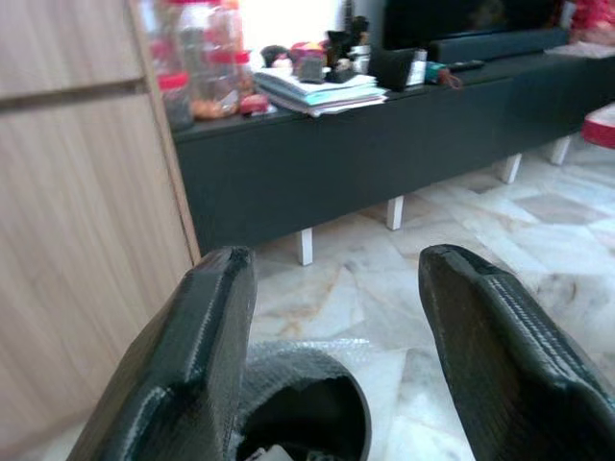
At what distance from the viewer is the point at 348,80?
3.263 feet

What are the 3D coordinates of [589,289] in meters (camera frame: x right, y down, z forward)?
(0.857, 0.177, 1.192)

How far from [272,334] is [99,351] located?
0.439m

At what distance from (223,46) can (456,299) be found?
966 mm

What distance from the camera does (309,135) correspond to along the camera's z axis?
98.5 centimetres

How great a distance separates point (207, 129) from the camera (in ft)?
2.832

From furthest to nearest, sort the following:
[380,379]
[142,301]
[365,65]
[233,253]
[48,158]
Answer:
[365,65] > [380,379] > [142,301] > [48,158] > [233,253]

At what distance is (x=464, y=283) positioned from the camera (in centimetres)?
7.7

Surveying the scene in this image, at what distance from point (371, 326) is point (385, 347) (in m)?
0.080

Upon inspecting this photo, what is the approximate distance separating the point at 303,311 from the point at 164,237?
1.732 ft

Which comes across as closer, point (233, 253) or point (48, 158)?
point (233, 253)

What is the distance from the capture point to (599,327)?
1.071m

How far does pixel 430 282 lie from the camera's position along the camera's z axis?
0.097 meters

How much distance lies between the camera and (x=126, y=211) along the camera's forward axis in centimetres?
68.7

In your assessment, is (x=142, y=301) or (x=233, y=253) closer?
(x=233, y=253)

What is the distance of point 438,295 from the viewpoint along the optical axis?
91 millimetres

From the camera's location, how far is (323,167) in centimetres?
105.3

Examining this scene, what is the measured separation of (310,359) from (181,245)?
35.1 cm

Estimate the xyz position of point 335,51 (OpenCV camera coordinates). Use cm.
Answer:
(7.0, -49.7, 107.1)

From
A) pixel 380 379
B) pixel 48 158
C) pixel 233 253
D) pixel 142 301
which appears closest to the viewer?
pixel 233 253

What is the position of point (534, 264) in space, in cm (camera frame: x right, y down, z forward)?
(75.0, 11.0, 130.1)

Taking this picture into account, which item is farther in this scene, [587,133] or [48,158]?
[48,158]

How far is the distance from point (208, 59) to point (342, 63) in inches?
13.30
